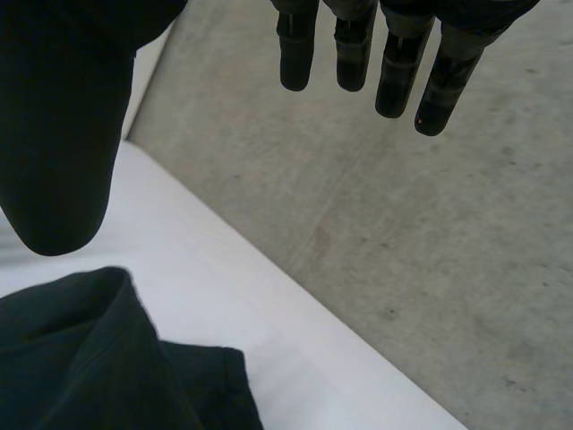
For this image, is pixel (516, 173) less than 70 cm away from the camera? Yes
Pixel (531, 240) — depth, in centimeters? Leave out the unit. 52.6
How far away does pixel (560, 159) sit from the point where this was shot, in centimeters? Leave out the unit. 50.6
